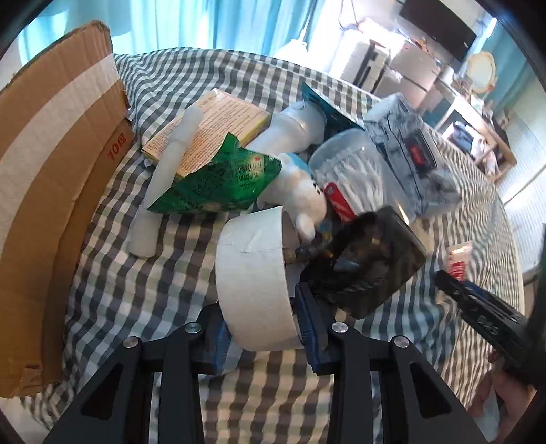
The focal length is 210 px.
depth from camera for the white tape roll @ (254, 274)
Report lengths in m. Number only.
0.083

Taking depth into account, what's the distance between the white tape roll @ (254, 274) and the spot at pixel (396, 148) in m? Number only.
0.175

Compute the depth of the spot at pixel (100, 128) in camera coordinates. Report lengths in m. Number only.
0.116

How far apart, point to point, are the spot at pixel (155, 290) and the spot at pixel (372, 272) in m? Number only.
0.149

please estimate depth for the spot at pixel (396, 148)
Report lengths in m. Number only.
0.167

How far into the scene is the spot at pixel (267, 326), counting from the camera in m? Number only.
0.081

